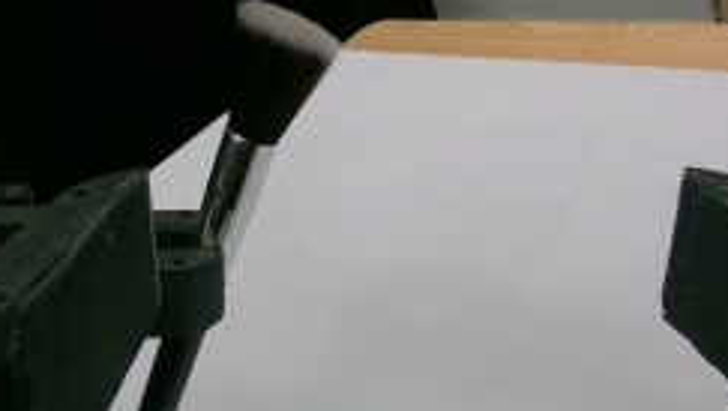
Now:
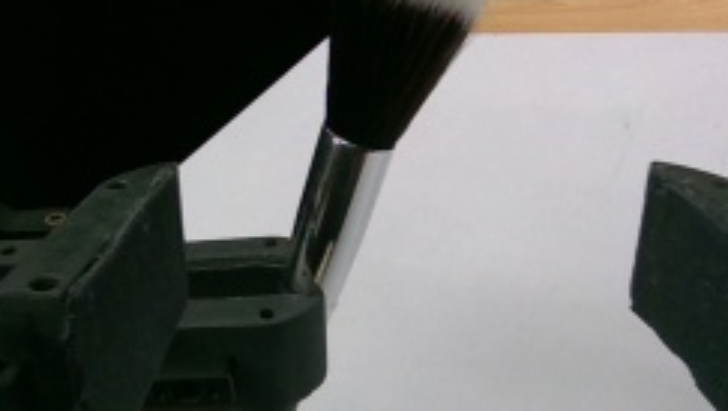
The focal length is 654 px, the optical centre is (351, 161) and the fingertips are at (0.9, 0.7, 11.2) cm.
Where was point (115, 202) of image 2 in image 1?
[76, 210]
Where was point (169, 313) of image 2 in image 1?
[136, 323]
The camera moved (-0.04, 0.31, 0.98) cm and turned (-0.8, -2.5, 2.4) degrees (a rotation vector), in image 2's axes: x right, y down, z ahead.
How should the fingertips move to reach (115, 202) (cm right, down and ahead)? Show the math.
Same point in image 1: (76, 210)
Lens distortion: small
Without the rotation = (76, 210) rotated by (0.8, 2.5, -2.4) degrees = (111, 211)
Shift in y = 211 - 202 = 9 px, too small to triangulate
Estimated depth ~ 8.8 cm
Right of the camera = (x - centre x) * depth / focal length = (115 - 351) * 8.8 / 654 = -3.2 cm
Down from the camera = (y - centre y) * depth / focal length = (202 - 161) * 8.8 / 654 = 0.6 cm
From the fingertips = (right, down, depth) - fingertips = (-3.2, 0.6, 8.8) - (0.9, 0.7, 11.2) = (-4.1, -0.1, -2.4) cm
Would the fingertips close on that exact spot? maybe
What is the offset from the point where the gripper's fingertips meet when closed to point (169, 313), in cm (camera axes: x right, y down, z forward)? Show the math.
Same point in image 1: (136, 323)
Lens distortion: small
Without the rotation = (136, 323) rotated by (0.8, 2.5, -2.4) degrees = (174, 319)
Shift in y = 319 - 313 = 6 px, too small to triangulate
Estimated depth ~ 9.3 cm
Right of the camera = (x - centre x) * depth / focal length = (169 - 351) * 9.3 / 654 = -2.6 cm
Down from the camera = (y - centre y) * depth / focal length = (313 - 161) * 9.3 / 654 = 2.2 cm
From the fingertips = (right, down, depth) - fingertips = (-2.6, 2.2, 9.3) - (0.9, 0.7, 11.2) = (-3.5, 1.5, -1.9) cm
Would the fingertips close on that exact spot? maybe
